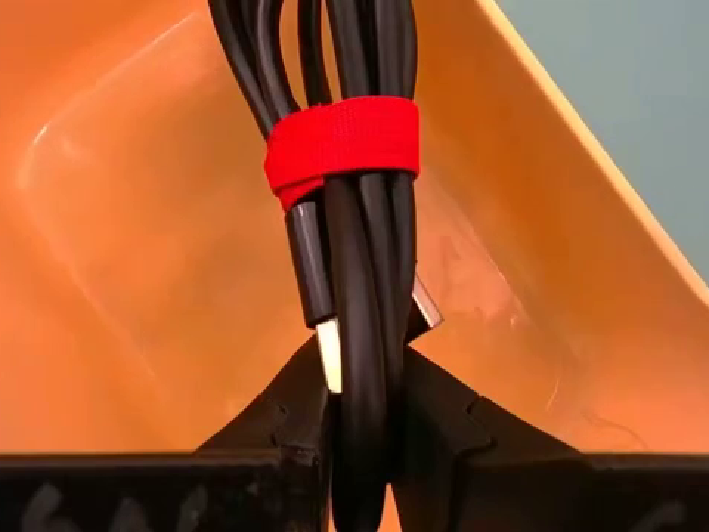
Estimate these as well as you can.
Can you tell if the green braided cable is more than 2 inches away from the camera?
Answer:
No green braided cable in view, so I can't say.
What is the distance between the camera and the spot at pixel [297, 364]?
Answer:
It's roughly 3.4 inches from the lens.
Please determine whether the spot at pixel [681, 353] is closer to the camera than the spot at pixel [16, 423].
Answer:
no
